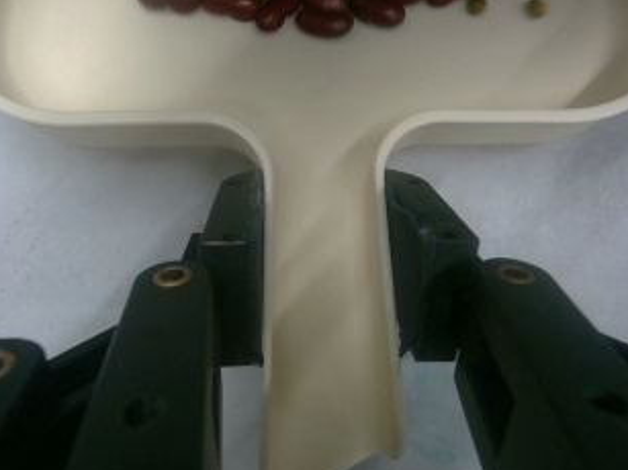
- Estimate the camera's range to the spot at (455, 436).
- approx. 11.2 cm
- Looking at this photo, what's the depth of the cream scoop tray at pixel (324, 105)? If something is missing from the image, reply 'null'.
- approx. 10.8 cm
